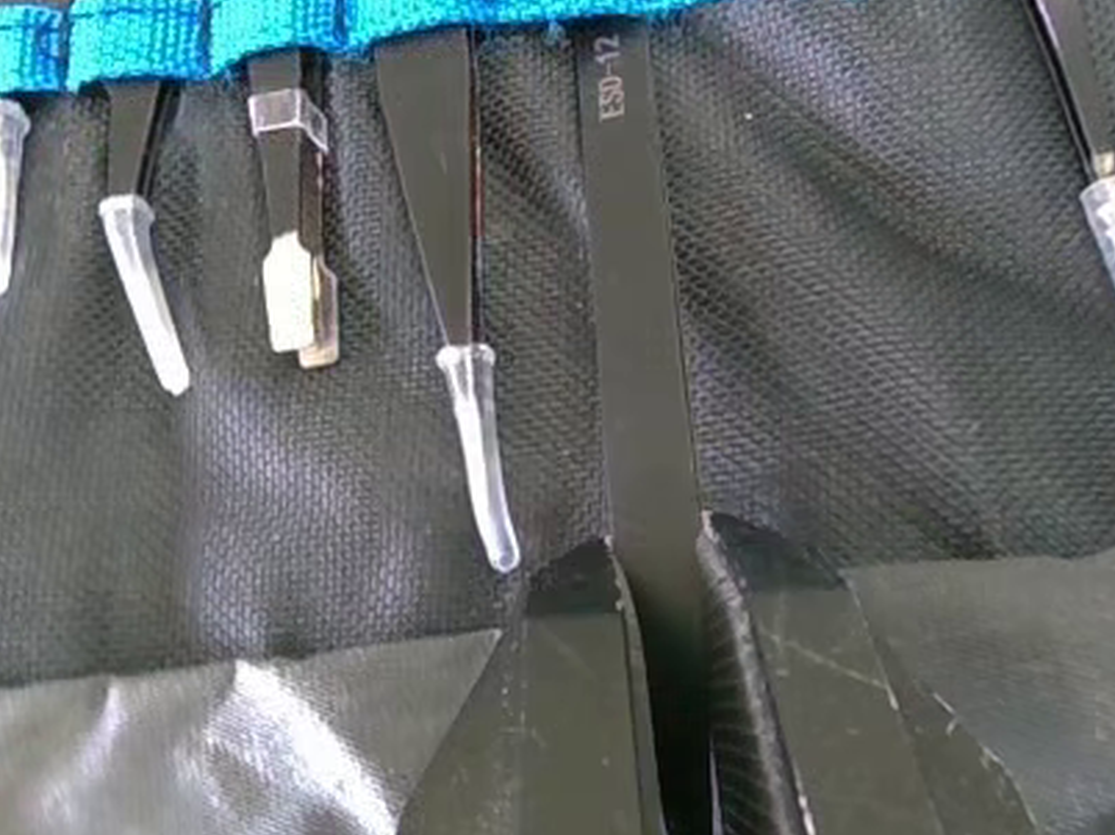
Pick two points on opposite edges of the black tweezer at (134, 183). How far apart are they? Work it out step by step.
True size: about 3.4 cm
Edges: (127, 84), (148, 353)
Apparent size = sqrt((148 - 127)^2 + (353 - 84)^2) = 270 px
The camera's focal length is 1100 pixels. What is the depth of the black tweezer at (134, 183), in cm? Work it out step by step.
Depth = focal length * true size / apparent size = 1100 * 3.4 / 270 = 13.9 cm
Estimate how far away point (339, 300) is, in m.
0.127
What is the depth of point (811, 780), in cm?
6.3
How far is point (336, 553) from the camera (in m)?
0.119
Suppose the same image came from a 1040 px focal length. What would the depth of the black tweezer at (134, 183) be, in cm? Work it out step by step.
Depth = focal length * true size / apparent size = 1040 * 3.4 / 270 = 13.1 cm
